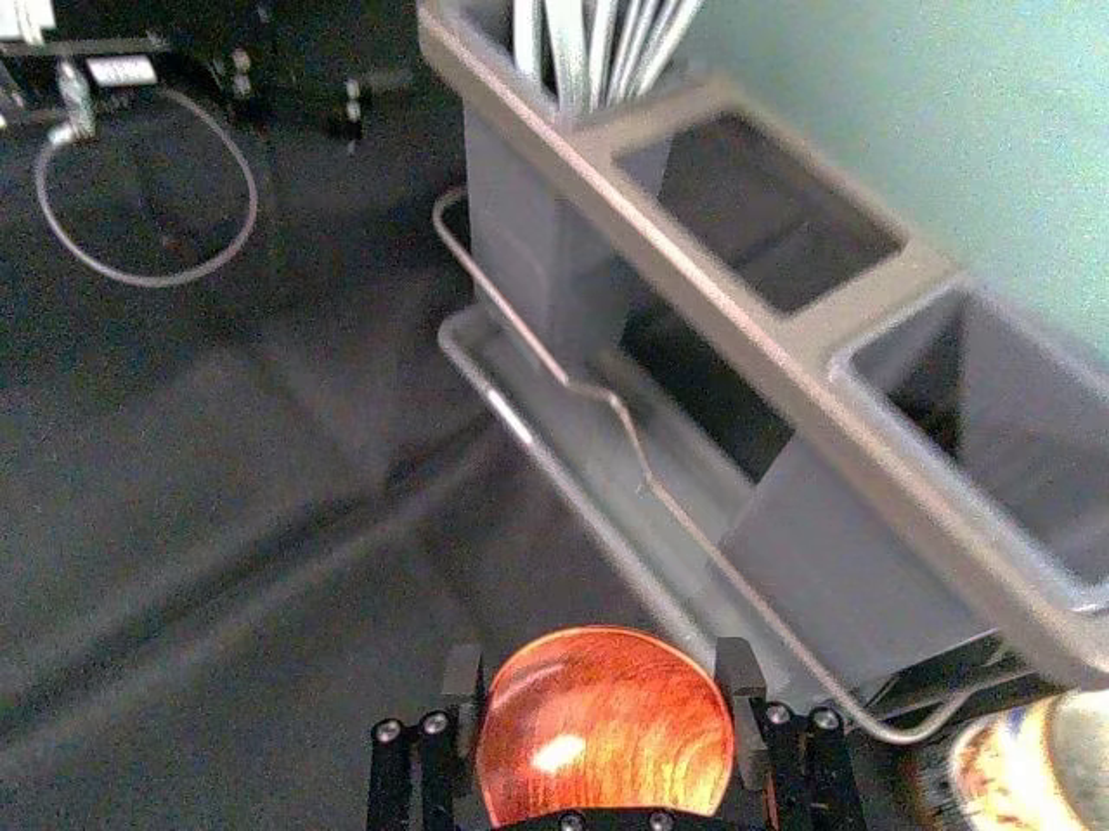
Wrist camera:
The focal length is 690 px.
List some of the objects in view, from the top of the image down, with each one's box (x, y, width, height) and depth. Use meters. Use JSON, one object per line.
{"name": "gray utensil rack", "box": [419, 0, 690, 743], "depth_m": 0.124}
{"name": "patterned can", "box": [948, 692, 161, 139], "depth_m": 0.177}

